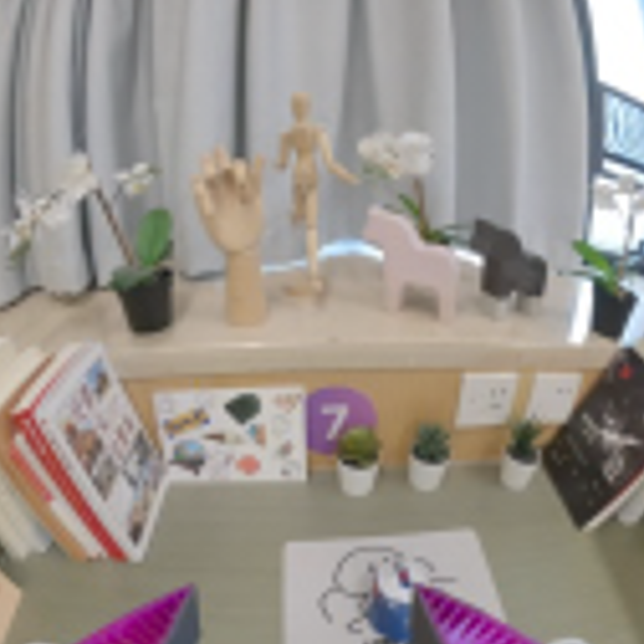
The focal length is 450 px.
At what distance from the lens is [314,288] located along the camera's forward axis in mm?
654

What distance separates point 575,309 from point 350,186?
0.501 metres

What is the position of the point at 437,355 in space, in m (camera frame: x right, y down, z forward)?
(0.153, 0.040, 0.584)

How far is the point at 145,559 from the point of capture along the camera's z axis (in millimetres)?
482

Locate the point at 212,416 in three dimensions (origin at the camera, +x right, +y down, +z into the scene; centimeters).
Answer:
(-15.2, 12.8, 59.7)

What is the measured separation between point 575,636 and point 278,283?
0.711 m

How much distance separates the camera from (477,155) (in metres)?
0.860

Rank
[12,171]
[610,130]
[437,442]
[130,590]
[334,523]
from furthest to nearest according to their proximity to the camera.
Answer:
[610,130]
[12,171]
[437,442]
[334,523]
[130,590]

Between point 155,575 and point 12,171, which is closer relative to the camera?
point 155,575

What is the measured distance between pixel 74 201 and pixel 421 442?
56.2cm

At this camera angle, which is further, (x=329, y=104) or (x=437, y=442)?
(x=329, y=104)

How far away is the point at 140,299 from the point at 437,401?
1.434ft

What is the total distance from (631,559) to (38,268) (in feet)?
3.833

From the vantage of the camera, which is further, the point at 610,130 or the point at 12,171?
the point at 610,130

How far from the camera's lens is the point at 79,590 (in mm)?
425

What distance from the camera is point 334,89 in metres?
0.811

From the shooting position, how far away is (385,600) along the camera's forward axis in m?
0.397

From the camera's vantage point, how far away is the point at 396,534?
1.745ft

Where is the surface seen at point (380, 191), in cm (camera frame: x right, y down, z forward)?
(12.1, -27.3, 89.4)

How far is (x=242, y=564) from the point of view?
1.589 feet

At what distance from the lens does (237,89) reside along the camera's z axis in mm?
778

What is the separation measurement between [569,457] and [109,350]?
702 millimetres

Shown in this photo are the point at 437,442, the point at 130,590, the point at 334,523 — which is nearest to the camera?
the point at 130,590
